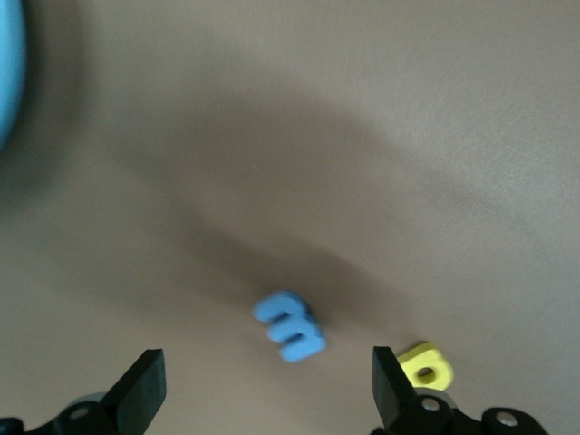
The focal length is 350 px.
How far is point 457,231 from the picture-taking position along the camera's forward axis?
0.167 metres

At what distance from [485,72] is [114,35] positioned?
0.552 ft

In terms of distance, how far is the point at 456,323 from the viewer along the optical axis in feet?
0.588

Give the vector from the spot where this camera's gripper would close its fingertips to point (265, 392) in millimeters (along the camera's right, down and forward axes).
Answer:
(-5, 38, 41)

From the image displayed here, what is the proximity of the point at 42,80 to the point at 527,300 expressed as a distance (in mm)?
264

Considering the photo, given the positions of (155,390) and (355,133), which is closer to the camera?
(155,390)

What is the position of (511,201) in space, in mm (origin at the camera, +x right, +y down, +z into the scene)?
(101, -9, 161)

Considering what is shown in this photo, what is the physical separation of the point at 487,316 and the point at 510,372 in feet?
0.115

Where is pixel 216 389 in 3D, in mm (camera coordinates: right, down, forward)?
(-46, 100, 209)

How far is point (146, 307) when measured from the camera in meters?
0.200

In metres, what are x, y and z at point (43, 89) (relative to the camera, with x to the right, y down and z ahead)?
(-0.124, -0.066, 0.174)

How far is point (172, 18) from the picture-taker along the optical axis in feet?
0.520

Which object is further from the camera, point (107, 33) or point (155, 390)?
point (107, 33)

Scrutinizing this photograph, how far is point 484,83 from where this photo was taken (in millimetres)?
150

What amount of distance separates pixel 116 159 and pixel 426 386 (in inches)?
7.93

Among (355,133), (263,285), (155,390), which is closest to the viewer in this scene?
(155,390)

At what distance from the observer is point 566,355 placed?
0.578 feet

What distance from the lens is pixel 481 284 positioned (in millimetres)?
172

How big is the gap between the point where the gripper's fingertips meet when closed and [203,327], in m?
0.053

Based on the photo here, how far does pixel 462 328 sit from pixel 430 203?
69 millimetres

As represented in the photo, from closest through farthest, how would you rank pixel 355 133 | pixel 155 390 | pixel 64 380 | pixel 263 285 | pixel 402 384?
pixel 402 384, pixel 155 390, pixel 355 133, pixel 263 285, pixel 64 380

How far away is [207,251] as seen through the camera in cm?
18.7

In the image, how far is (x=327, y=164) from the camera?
0.548 feet

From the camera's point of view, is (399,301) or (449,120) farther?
(399,301)

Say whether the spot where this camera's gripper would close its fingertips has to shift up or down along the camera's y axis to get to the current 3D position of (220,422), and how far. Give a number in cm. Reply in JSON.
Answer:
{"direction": "down", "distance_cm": 6.2}

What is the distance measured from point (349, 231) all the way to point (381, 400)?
0.076 metres

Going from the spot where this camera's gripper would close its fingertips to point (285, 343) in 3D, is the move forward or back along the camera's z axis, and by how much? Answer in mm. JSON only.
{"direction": "forward", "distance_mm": 29}
